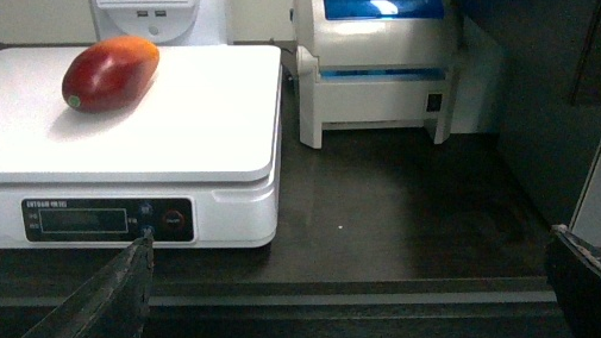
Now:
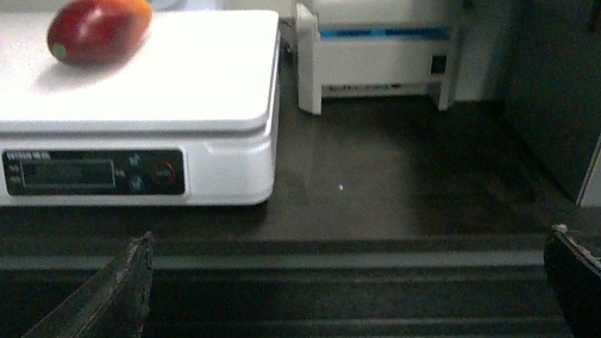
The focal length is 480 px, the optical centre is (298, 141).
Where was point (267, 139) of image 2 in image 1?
[270, 187]
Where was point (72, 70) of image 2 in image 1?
[85, 117]
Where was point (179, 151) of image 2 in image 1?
[188, 200]
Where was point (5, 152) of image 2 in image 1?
[25, 201]
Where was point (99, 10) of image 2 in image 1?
[110, 59]
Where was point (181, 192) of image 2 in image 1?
[190, 238]
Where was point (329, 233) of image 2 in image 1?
[329, 275]
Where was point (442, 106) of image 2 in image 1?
[437, 140]
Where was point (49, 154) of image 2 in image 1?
[66, 202]
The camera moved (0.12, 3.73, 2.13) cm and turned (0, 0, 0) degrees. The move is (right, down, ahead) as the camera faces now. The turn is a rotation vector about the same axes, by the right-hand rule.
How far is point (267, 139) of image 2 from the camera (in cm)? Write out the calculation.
Match in image 1: (270, 187)
Lens distortion: small
Corrected for the turn = (270, 187) rotated by (0, 0, 0) degrees = (270, 187)
Disparity in y = 187 - 139 = 48 px
Pixels from centre = 187 - 141 = 46 px
Depth = (focal length · move down - pixels from centre · move ahead) / disparity = (480 · 3.73 - 46 · 2.13) / 48 = (1790.4 - 97.98) / 48 = 1692.42 / 48 = 35.3 cm
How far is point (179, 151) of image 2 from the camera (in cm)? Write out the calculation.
Match in image 1: (188, 200)
Lens distortion: small
Corrected for the turn = (188, 200) rotated by (0, 0, 0) degrees = (188, 200)
Disparity in y = 200 - 151 = 49 px
Pixels from centre = 200 - 141 = 59 px
Depth = (focal length · move down - pixels from centre · move ahead) / disparity = (480 · 3.73 - 59 · 2.13) / 49 = (1790.4 - 125.67) / 49 = 1664.73 / 49 = 34.0 cm
